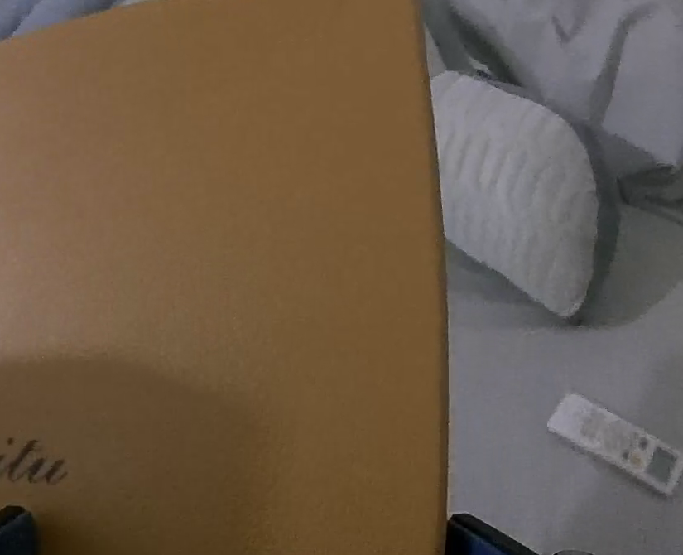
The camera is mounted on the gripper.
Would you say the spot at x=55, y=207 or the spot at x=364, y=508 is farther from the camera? the spot at x=55, y=207
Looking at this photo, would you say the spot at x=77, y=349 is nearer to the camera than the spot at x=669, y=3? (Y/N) Y
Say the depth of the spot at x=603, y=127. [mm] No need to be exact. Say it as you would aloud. six hundred ninety-nine millimetres
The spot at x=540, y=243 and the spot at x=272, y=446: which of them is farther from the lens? the spot at x=540, y=243
